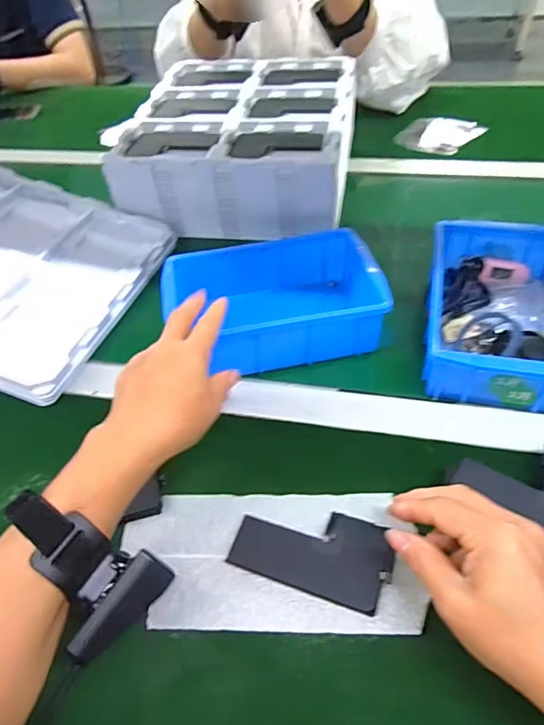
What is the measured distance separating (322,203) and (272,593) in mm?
429

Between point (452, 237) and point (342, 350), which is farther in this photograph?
point (452, 237)

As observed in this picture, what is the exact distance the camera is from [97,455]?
30.0 cm

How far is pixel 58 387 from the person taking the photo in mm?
461

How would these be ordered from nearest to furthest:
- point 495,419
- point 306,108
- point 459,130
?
point 495,419 → point 306,108 → point 459,130

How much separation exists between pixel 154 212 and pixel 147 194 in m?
0.023

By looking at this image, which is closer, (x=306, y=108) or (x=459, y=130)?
(x=306, y=108)

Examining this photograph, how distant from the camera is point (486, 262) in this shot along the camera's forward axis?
524 mm

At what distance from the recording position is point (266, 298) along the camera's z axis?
0.545m

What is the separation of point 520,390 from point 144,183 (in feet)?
1.551

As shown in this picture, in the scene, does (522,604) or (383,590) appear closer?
(522,604)

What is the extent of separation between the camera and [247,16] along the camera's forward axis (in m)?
0.867

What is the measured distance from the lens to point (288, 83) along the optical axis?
28.36 inches

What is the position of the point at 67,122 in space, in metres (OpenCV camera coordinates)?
(-0.386, -0.452, 0.935)

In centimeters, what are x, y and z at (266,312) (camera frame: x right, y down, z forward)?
(-0.6, -5.6, 55.0)

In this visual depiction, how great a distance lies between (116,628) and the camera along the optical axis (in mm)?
290

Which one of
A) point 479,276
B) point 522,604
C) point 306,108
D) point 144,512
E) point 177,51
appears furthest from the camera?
point 177,51

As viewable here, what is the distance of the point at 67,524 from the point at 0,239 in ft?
1.375

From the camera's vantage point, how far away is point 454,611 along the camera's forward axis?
10.35 inches

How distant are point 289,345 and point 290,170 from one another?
23.1cm

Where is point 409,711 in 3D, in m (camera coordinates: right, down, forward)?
(0.082, 0.210, 0.291)

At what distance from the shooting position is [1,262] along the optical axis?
1.751 feet

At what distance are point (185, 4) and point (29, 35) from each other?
430 millimetres
